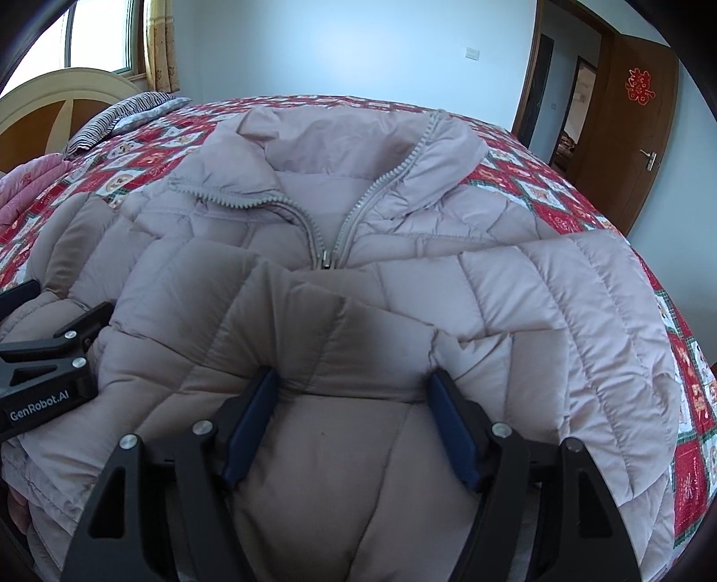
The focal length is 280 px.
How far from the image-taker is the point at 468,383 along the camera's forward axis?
0.098 m

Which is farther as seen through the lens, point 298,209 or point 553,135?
point 553,135

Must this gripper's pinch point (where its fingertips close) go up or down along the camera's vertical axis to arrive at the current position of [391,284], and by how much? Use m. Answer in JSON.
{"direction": "up", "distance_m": 0.046}

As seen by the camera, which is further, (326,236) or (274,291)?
(326,236)

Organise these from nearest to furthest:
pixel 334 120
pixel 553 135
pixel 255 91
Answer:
pixel 334 120 < pixel 255 91 < pixel 553 135

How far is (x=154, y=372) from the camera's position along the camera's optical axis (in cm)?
8.5

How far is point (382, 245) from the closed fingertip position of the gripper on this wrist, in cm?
8.6

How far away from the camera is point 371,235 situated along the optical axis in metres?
0.174

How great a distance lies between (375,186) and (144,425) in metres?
0.186

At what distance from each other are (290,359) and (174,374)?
4.8 centimetres

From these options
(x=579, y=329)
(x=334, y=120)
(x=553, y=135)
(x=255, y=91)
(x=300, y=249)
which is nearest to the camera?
(x=579, y=329)

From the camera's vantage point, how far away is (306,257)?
0.156 meters

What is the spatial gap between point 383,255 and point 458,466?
12.4cm

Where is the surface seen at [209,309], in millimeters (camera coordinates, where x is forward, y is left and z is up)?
(107, 60, -2)

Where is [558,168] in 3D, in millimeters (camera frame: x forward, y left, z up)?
(2760, -3033, 2008)

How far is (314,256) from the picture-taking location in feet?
0.514

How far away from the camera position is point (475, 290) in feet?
0.402

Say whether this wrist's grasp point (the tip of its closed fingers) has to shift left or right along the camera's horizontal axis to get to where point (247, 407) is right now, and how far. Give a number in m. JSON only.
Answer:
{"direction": "left", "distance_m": 0.033}

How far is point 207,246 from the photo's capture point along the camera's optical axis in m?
0.123

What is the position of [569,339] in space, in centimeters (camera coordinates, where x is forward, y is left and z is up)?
(10.3, -10.8, -1.7)

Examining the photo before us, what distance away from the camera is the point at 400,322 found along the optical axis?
109 millimetres

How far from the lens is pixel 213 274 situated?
0.114 m

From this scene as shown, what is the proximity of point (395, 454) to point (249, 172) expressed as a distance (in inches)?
7.51

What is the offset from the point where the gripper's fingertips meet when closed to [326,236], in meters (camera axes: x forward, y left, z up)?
(0.043, 0.016, 0.081)

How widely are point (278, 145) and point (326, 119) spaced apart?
0.050 meters

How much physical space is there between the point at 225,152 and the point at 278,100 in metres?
0.916
